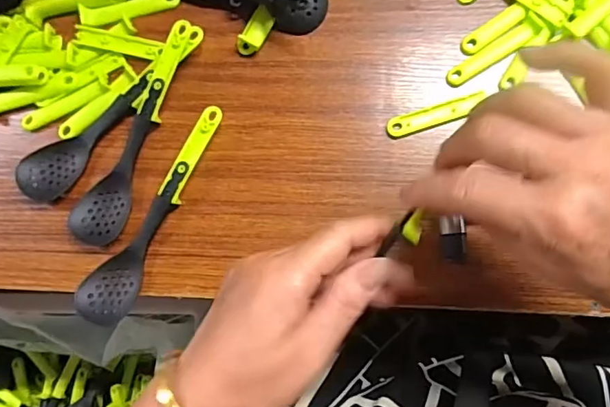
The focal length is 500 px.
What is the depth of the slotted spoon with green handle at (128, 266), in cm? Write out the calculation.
Endpoints: (222, 113), (79, 315)
Physical size ≈ 18.4 cm
Apparent size = √((222 - 79)² + (315 - 113)²) = 247 px
Depth = focal length × physical size / apparent size = 500 × 18.4 / 247 = 37.2 cm
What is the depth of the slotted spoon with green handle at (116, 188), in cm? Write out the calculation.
Endpoints: (201, 29), (83, 244)
Physical size ≈ 18.4 cm
Apparent size = √((201 - 83)² + (244 - 29)²) = 245 px
Depth = focal length × physical size / apparent size = 500 × 18.4 / 245 = 37.6 cm
